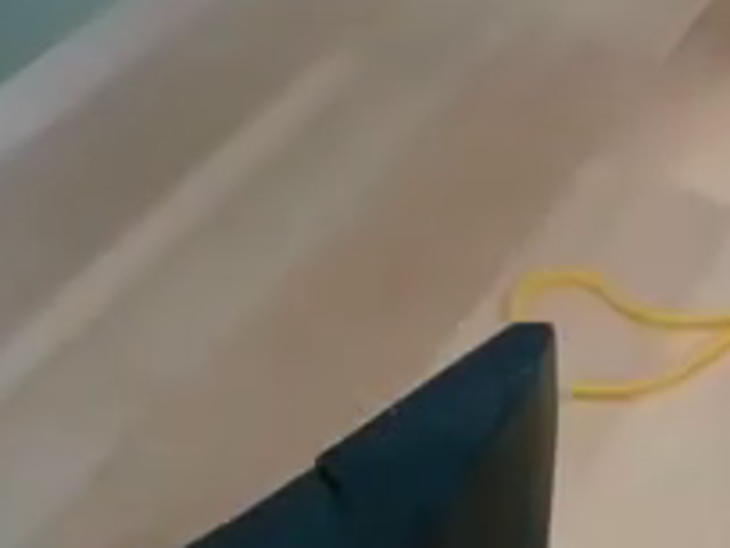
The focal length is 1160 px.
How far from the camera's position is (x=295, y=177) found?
33.8cm

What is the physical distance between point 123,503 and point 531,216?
0.124 meters

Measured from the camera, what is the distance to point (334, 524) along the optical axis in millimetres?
70

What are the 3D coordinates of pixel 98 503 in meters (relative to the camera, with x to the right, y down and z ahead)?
(-0.056, 0.050, 0.279)

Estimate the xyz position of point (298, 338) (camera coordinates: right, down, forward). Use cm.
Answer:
(-1.5, 1.6, 30.3)

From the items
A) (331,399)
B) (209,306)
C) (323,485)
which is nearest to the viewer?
(323,485)

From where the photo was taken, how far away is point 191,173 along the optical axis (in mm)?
343

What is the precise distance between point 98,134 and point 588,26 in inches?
6.01

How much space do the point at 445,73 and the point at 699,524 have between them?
167 mm

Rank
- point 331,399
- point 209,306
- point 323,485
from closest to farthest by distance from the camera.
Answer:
point 323,485 < point 331,399 < point 209,306

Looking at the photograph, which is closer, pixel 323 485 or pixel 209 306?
pixel 323 485

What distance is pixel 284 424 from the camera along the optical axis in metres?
0.287

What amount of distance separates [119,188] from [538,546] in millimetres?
262

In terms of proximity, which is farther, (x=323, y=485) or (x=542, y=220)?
(x=542, y=220)

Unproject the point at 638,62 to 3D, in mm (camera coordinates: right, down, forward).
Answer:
(87, -67, 359)

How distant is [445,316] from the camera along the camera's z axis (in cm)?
30.2

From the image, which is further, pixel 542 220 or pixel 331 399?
pixel 542 220

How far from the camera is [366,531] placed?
0.227ft

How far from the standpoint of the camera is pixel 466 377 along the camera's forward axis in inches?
3.66

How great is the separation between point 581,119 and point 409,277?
7.8cm

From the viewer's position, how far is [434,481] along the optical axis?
0.245 feet

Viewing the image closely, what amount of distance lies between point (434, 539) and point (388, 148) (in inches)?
10.99

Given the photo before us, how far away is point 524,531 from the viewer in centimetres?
9.1
